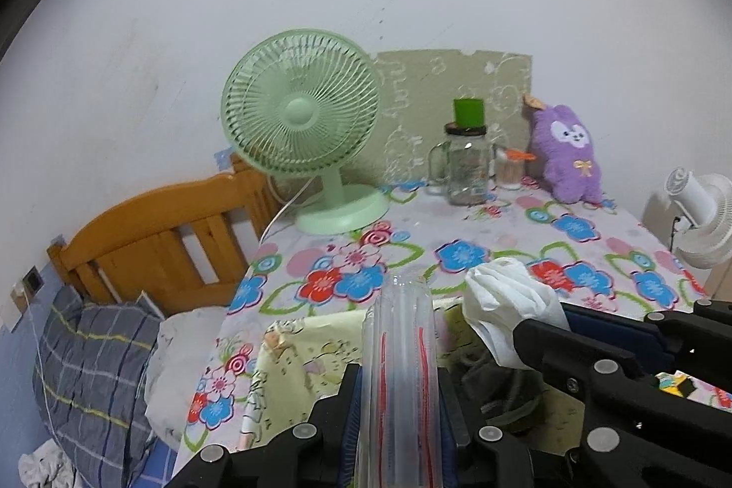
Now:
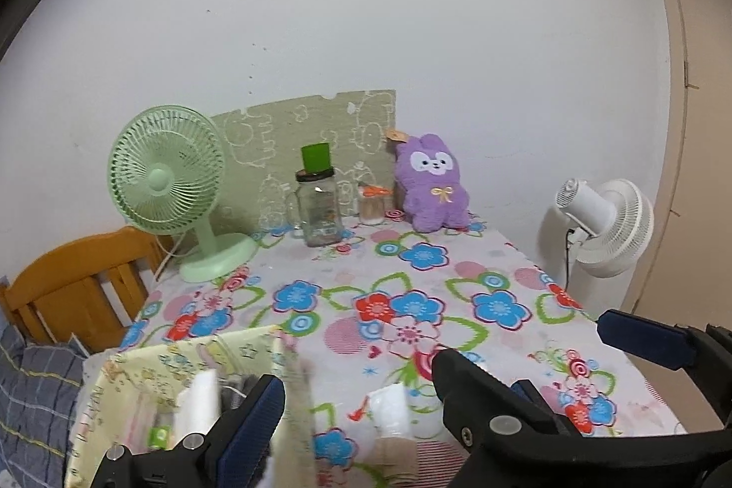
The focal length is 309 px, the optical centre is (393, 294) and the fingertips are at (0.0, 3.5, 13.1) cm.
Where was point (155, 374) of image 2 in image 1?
[348, 347]
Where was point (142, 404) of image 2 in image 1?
[312, 388]
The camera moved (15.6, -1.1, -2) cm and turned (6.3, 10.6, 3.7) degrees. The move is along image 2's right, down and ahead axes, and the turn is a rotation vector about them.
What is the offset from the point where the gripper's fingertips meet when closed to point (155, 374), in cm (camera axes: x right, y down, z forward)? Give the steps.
In image 1: (348, 347)
Lens distortion: too large to triangulate
Depth ≈ 21.8 cm
Right of the camera ≈ -22.3 cm
Down from the camera ≈ 7.5 cm
Offset = (right, down, depth) − fingertips = (-22.3, 7.5, 21.8) − (0.0, 3.5, 13.1) = (-22.3, 4.0, 8.7) cm
Between the fingers? no
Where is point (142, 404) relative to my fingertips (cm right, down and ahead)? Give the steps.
In image 1: (312, 388)
Lens distortion: too large to triangulate
Depth ≈ 21.0 cm
Right of the camera ≈ -24.3 cm
Down from the camera ≈ 10.7 cm
Offset = (right, down, depth) − fingertips = (-24.3, 10.7, 21.0) − (0.0, 3.5, 13.1) = (-24.3, 7.2, 7.9) cm
Between the fingers? no
